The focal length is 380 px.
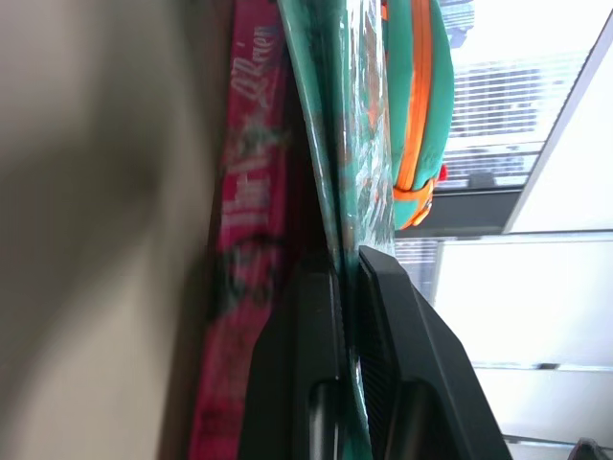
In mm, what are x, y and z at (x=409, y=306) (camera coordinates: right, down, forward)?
(19, 14, 71)

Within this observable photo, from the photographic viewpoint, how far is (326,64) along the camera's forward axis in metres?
0.078

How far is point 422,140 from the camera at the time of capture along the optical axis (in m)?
0.370

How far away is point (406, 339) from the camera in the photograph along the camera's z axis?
65 millimetres

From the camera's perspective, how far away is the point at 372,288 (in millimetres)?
74

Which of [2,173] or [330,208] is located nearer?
[2,173]

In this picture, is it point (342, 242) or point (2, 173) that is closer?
point (2, 173)

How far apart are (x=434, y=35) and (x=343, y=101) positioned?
0.330 meters

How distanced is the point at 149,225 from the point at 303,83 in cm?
4.7

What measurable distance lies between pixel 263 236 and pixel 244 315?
23mm

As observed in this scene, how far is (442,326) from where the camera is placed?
70 mm

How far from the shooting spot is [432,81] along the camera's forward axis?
1.124ft

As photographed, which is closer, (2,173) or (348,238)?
(2,173)

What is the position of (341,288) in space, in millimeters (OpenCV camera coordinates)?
(8, 13, 83)

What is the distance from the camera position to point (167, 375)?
0.292 ft

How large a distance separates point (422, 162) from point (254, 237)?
1.043 feet

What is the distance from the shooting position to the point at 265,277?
0.334ft

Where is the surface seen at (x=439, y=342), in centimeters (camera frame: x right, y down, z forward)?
(2.4, 2.0, 6.6)

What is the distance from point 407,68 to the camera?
0.340m

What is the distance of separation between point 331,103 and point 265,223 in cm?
4.3
